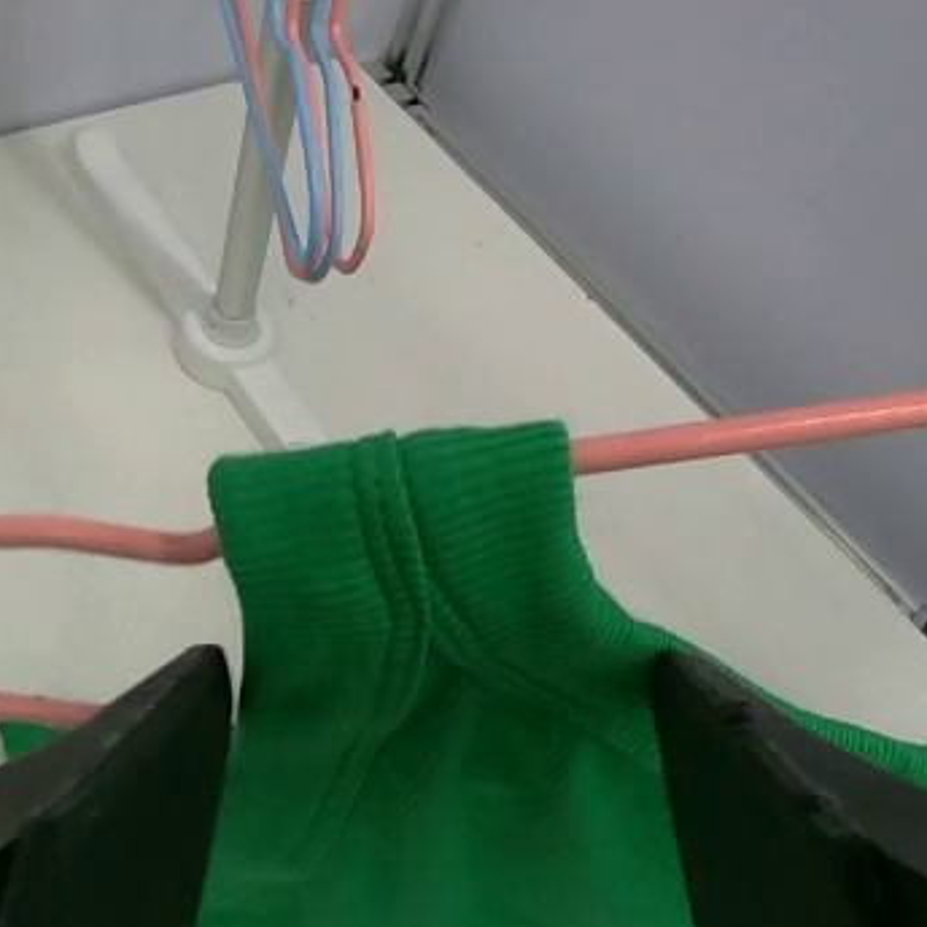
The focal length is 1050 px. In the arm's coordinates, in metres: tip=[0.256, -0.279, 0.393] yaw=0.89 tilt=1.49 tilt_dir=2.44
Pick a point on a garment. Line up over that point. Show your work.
Garment: at (445, 860)
Spot straight below the gripper: (451, 682)
Offset right in the image ≈ 0.015 m
Offset up in the image ≈ -0.010 m
Image right, in the arm's axes = (cos(yaw), sin(yaw)) = (cos(0.89), sin(0.89)) = (0.629, 0.777)
Image up, in the arm's axes = (-sin(yaw), cos(yaw)) = (-0.777, 0.629)
Move = offset right · image right + offset up · image up = 0.015 · (0.629, 0.777) + (-0.010) · (-0.777, 0.629) = (0.017, 0.005) m
Target = tip + move = (0.256, -0.279) + (0.017, 0.005) = (0.273, -0.274) m
Distance to move = √(0.017² + 0.005²) = 0.018 m
Lined up already (within 0.02 m)? 0.018 < 0.02, so yes
